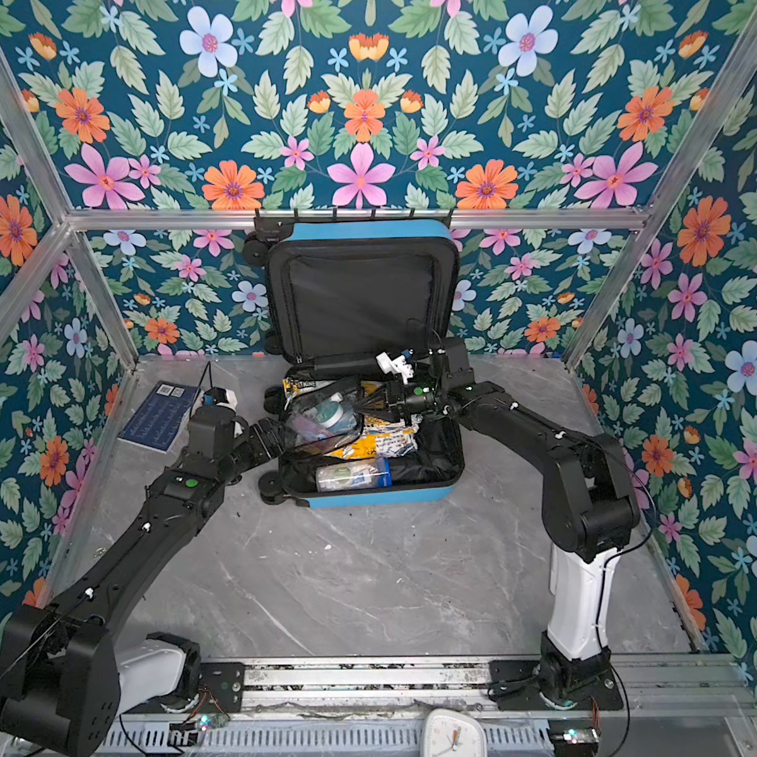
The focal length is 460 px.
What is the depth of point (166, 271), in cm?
105.3
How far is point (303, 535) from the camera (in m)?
0.920
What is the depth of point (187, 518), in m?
0.558
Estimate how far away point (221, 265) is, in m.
1.046
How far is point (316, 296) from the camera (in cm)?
93.8
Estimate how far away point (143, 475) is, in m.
1.007
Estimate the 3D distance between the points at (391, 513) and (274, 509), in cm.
24.2
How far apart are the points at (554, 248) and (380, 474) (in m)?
0.635
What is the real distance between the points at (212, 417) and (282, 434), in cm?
15.0
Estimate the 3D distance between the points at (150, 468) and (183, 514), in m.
0.513
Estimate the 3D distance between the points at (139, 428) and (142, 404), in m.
0.073
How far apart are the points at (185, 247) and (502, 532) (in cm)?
89.4
